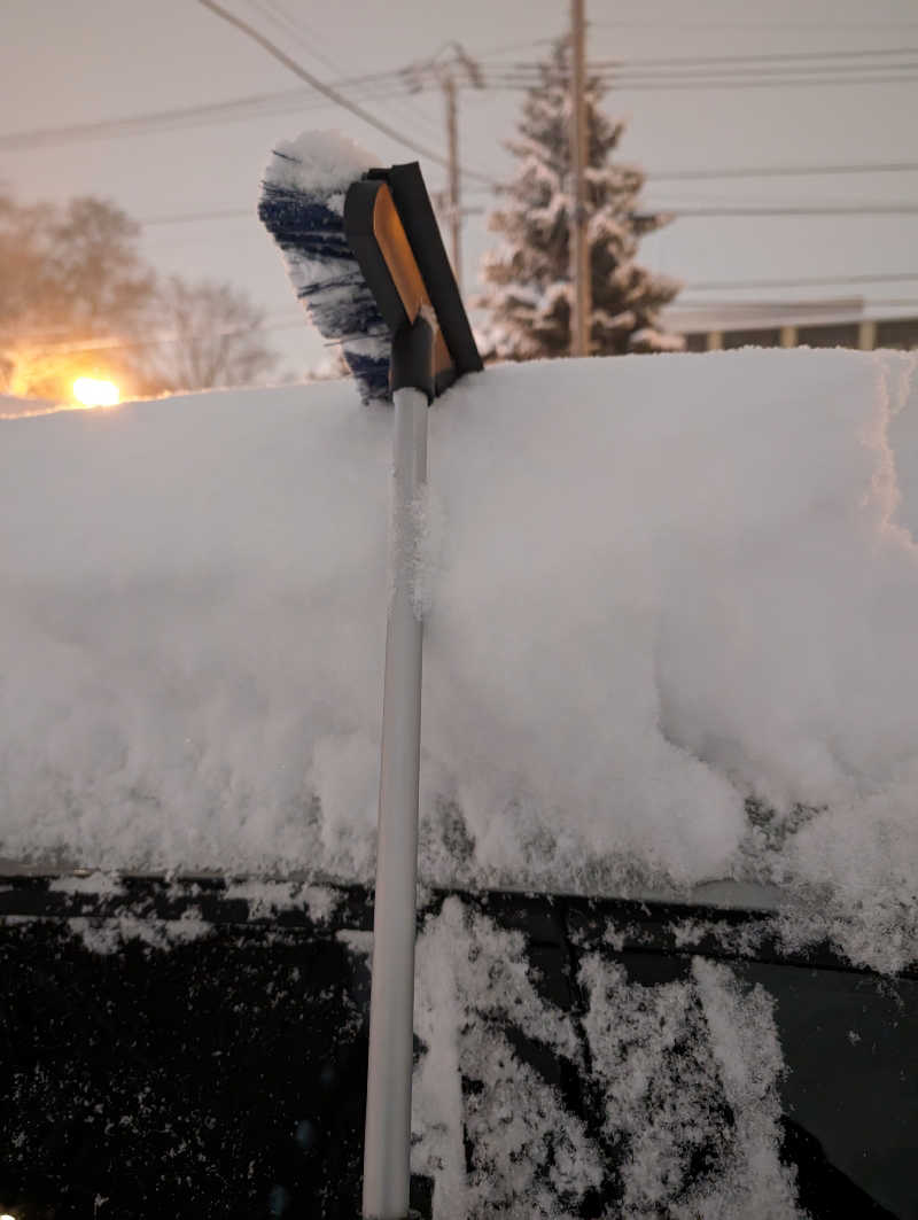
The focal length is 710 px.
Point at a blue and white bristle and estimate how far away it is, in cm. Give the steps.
Position in the image: (327, 249)
Edges: (295, 141), (371, 401)
Size in pixels = sqrt((371 - 295)^2 + (401 - 141)^2) = 271 px
Actual size: about 22.4 cm
Distance = focal length * actual size / size in pixels = 710 * 22.4 / 271 = 58.7 cm
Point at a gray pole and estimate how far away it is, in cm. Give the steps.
Position in the image: (394, 842)
Edges: (388, 1214), (412, 390)
Size in pixels = sqrt((412 - 388)^2 + (1214 - 390)^2) = 824 px
Actual size: about 51.9 cm
Distance = focal length * actual size / size in pixels = 710 * 51.9 / 824 = 44.7 cm
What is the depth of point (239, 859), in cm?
48.7
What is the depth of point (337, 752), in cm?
51.9
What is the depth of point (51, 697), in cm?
57.1
